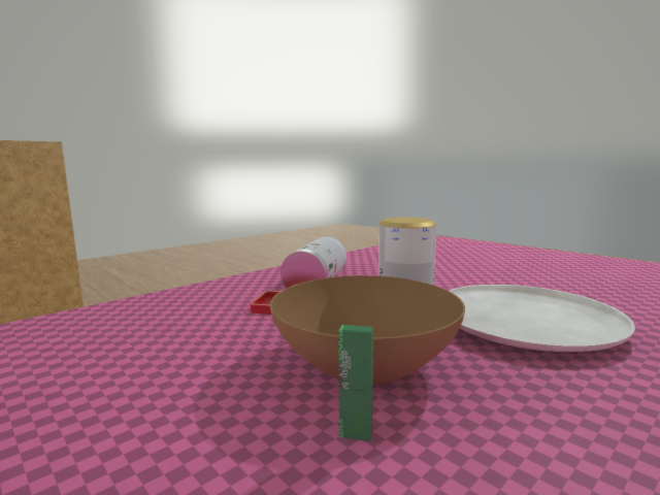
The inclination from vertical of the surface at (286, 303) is 21 degrees.
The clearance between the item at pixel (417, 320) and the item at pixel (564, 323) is 0.047 m.
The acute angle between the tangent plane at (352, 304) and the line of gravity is 36 degrees.
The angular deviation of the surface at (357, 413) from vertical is 0 degrees.
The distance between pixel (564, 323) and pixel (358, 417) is 0.318 m.
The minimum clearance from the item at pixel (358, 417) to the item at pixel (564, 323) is 0.181 m.
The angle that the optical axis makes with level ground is 11 degrees.
